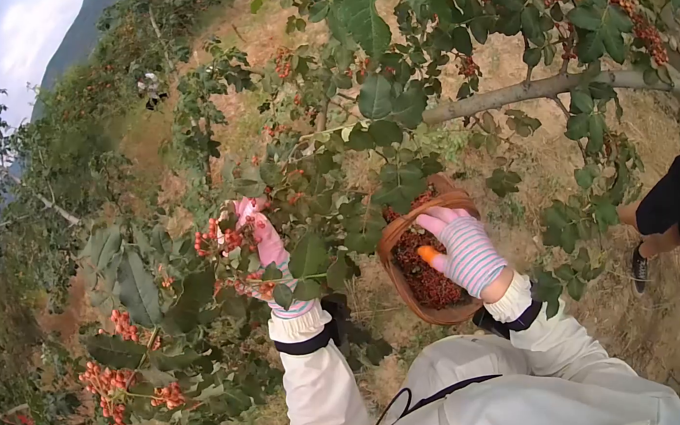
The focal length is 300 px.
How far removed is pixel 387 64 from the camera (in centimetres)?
38.1

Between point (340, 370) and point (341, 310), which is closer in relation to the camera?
point (340, 370)

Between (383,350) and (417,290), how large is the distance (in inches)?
13.22

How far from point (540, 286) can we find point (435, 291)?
0.53m

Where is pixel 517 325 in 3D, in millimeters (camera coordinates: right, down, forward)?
(228, 145, 312)

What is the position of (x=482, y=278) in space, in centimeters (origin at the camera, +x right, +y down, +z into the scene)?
(17.3, 8.0, 32.6)

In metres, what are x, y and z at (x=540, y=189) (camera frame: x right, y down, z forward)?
(1.128, -0.112, 1.394)

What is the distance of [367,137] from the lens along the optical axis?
0.24m

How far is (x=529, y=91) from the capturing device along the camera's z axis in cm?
26.8

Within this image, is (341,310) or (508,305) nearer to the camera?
(508,305)

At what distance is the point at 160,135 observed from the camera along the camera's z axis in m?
4.11

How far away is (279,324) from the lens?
1.034 ft

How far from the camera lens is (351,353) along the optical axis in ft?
1.62

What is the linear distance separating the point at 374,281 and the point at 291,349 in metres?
1.29

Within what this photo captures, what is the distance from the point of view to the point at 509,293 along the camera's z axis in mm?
307

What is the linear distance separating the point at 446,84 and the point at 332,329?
0.40 meters

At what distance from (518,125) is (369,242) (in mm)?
269

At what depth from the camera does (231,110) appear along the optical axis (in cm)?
350.1

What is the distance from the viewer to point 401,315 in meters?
1.49

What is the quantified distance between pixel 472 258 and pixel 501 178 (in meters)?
0.14
